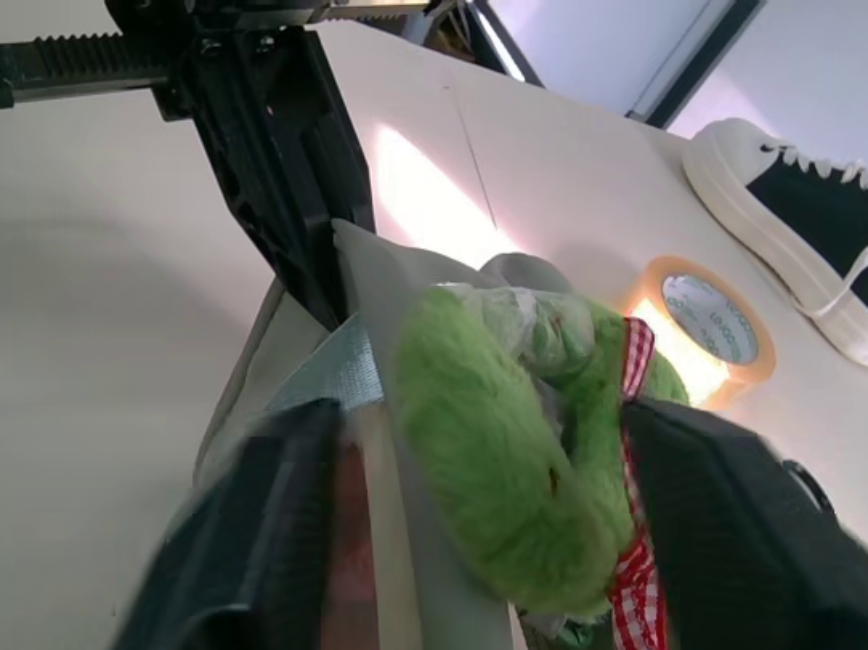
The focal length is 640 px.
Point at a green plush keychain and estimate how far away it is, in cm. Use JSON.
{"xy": [525, 472], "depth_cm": 8.3}
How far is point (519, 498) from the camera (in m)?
0.083
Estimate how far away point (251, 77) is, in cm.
14.6
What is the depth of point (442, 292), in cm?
9.5
